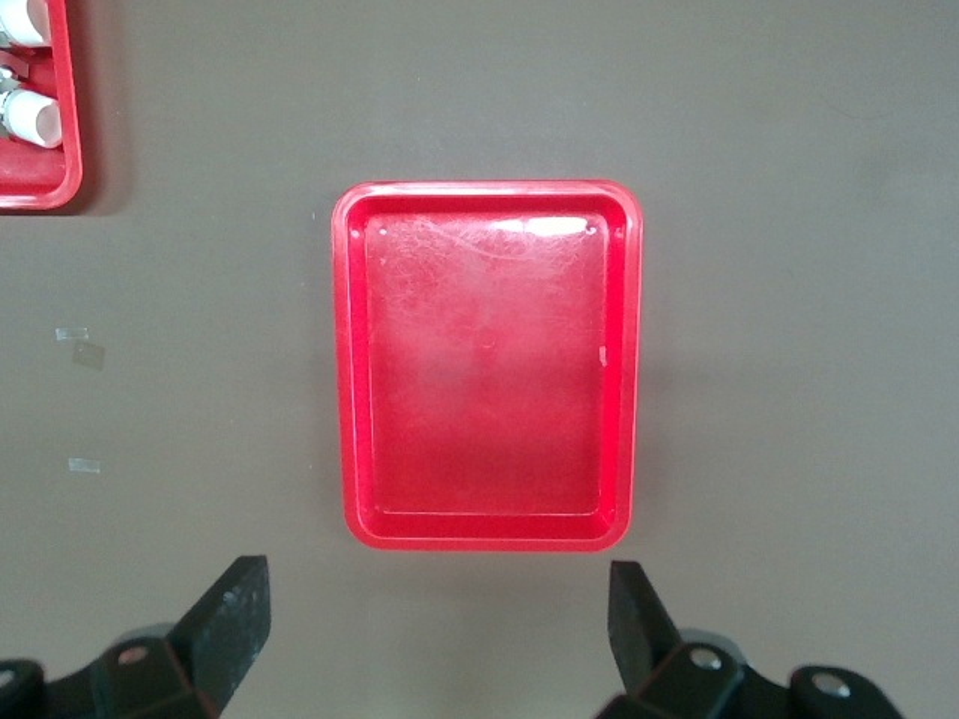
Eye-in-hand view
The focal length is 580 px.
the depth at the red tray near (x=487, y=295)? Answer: about 53.0 cm
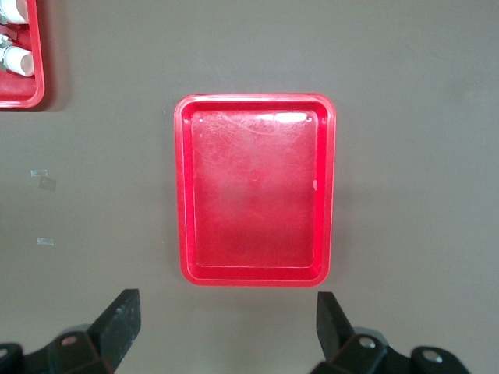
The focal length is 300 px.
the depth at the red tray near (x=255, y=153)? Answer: about 52.9 cm
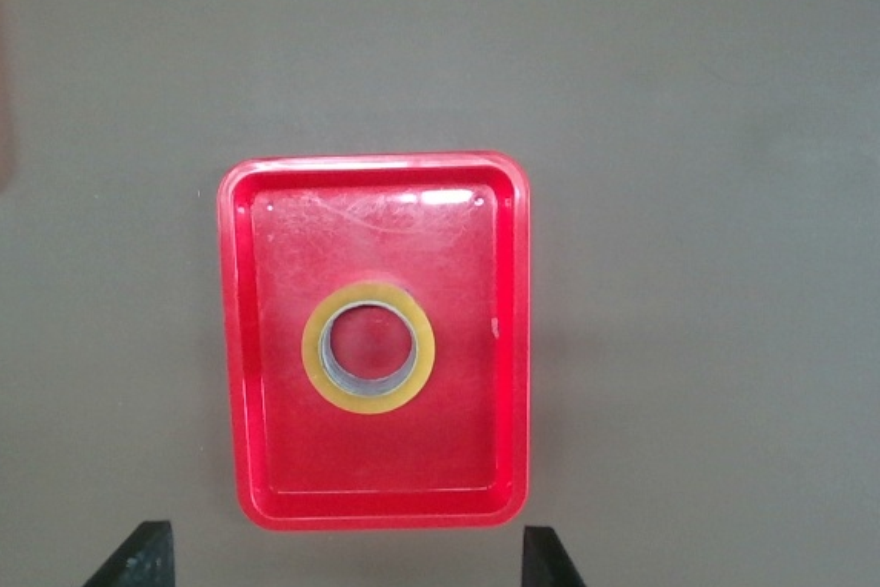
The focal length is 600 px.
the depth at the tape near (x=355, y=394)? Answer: about 50.5 cm
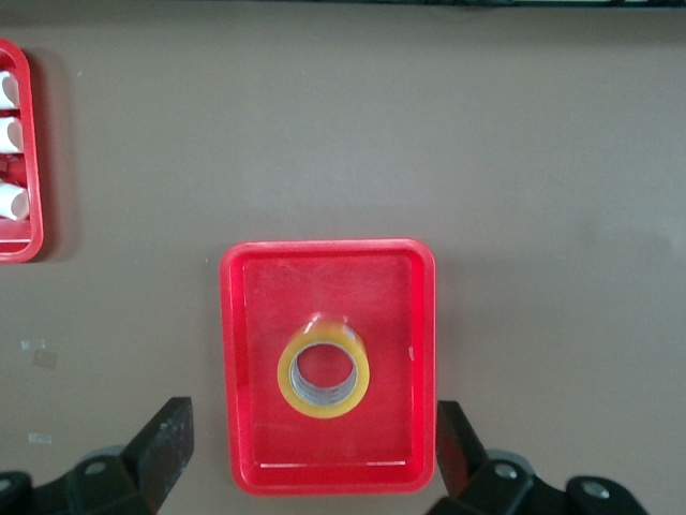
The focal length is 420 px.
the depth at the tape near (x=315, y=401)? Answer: about 51.1 cm
